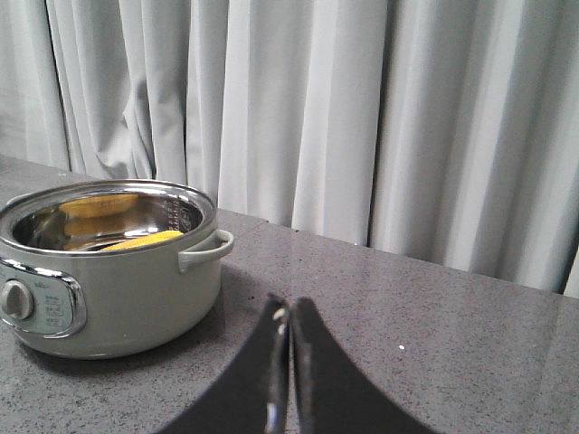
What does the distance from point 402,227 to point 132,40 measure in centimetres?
65.8

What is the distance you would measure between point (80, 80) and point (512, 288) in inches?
37.83

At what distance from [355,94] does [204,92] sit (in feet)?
1.02

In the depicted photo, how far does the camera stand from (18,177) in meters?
1.06

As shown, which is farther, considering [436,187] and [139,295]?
[436,187]

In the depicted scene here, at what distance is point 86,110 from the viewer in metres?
1.01

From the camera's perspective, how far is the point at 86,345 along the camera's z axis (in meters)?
0.44

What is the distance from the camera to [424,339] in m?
0.54

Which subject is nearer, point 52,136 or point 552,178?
point 552,178

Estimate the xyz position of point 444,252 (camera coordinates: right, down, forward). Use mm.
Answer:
(255, 76, 749)

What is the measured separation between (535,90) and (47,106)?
3.474ft

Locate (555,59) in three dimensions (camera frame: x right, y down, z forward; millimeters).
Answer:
(355, -201, 605)

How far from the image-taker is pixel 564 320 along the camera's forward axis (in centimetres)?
59.2

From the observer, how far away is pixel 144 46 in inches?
35.01

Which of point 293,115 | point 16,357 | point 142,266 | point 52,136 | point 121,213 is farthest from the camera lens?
point 52,136

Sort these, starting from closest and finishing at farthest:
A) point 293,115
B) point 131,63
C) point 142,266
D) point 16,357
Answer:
point 142,266, point 16,357, point 293,115, point 131,63

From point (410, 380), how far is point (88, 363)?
34.0 cm

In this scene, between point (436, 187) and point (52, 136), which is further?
point (52, 136)

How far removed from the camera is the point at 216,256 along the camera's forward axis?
1.540 feet

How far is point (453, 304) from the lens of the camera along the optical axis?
2.035 ft

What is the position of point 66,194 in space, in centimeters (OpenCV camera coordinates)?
(-29.2, -1.6, 57.5)

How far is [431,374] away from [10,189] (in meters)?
0.94

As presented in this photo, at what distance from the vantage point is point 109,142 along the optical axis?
1037 mm
